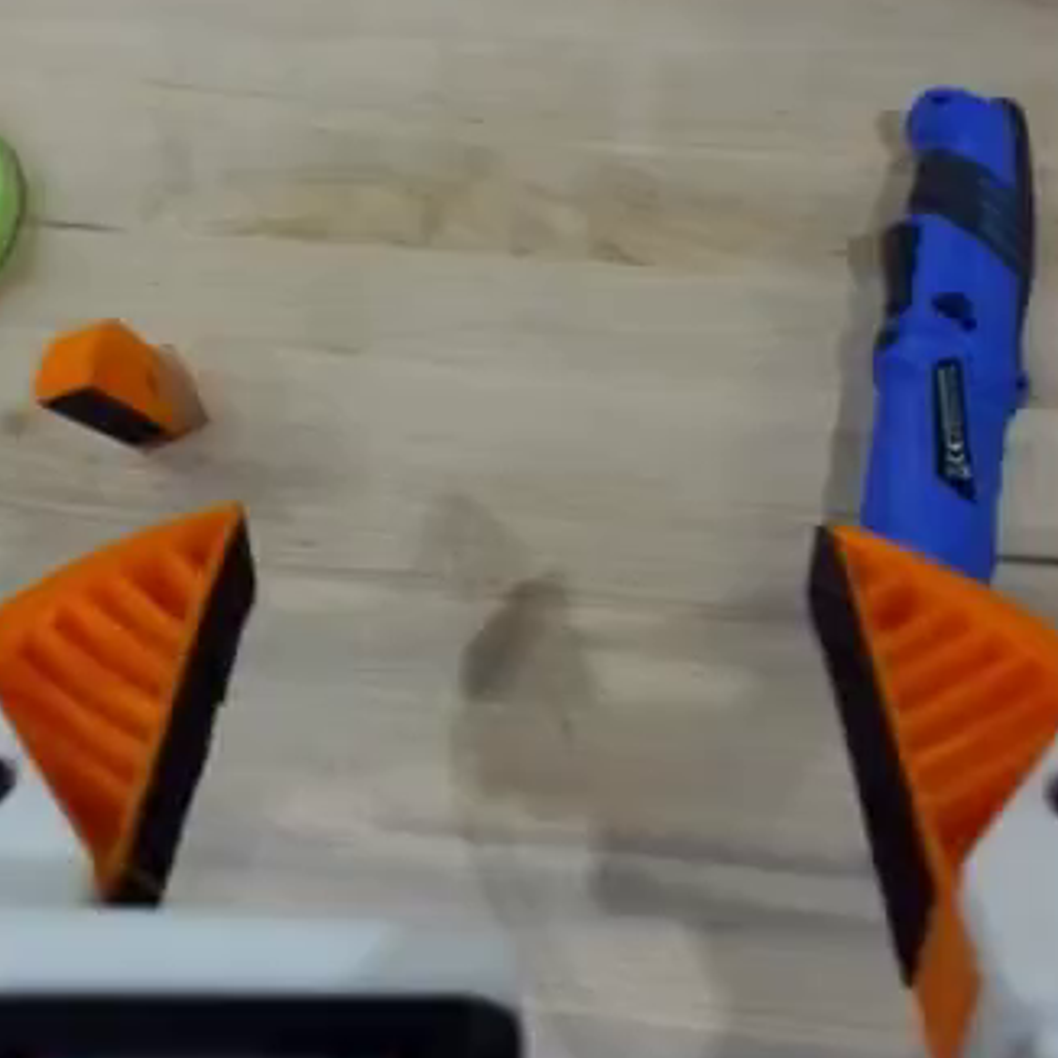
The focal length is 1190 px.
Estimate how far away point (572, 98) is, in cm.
48.7
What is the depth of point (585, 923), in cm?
43.6
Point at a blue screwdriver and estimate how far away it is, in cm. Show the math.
Location: (946, 326)
Edge pixels: (883, 326), (1019, 339)
Apparent span = √((1019 - 883)² + (339 - 326)²) = 137 px
Real span ≈ 4.7 cm
Distance from the camera = focal length × real span / apparent span = 1190 × 4.7 / 137 = 40.8 cm
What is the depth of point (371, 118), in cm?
49.3
